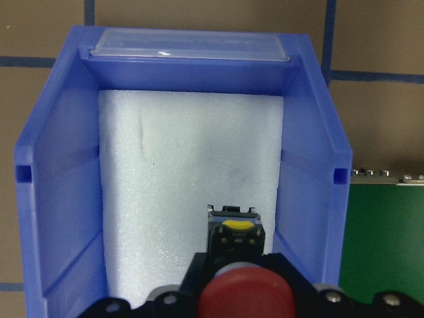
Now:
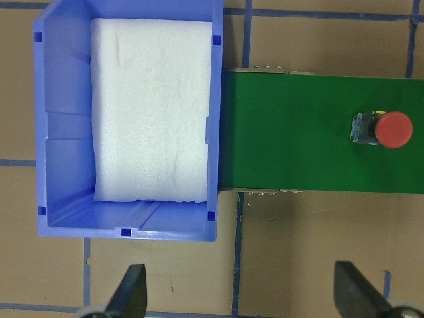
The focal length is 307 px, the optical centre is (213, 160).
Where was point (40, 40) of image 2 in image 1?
[29, 179]
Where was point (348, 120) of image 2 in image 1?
out of view
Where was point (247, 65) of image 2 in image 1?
hidden
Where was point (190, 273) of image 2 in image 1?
out of view
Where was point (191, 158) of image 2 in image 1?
hidden
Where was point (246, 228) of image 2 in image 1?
out of view
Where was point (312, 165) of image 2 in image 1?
out of view
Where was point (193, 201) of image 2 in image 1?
out of view
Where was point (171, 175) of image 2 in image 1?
hidden
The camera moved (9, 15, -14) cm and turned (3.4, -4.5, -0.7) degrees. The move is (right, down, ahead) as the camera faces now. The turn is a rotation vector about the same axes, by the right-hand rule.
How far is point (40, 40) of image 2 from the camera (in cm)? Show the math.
In image 1: (29, 179)
Lens distortion: small
Corrected for the turn = (29, 179) rotated by (-3.4, 4.5, 0.7) degrees = (59, 194)
Disparity in y = 194 - 40 = 154 px
Pixels from centre = 194 - 160 = 34 px
Depth = (focal length * move down - pixels from centre * move ahead) / disparity = (307 * 15 - 34 * (-14)) / 154 = (4605 - (-476)) / 154 = 5081 / 154 = 33.0 cm
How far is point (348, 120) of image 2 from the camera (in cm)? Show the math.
In image 1: out of view, so can't triangulate
Depth by eye ~ 40.0 cm
